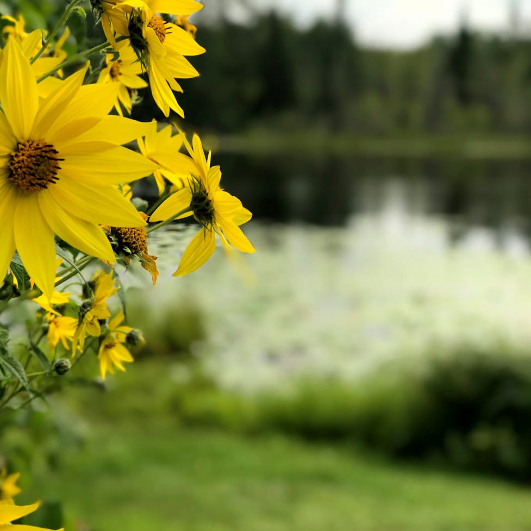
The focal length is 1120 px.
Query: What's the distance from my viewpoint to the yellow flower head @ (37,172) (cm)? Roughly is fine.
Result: roughly 37 cm
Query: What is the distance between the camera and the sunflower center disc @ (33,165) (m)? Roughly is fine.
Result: roughly 0.36 m
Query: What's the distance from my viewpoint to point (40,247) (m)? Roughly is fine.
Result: roughly 0.37 m
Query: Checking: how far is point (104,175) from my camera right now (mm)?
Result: roughly 371 mm
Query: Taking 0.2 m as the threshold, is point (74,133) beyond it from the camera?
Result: yep
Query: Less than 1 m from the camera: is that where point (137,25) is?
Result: yep
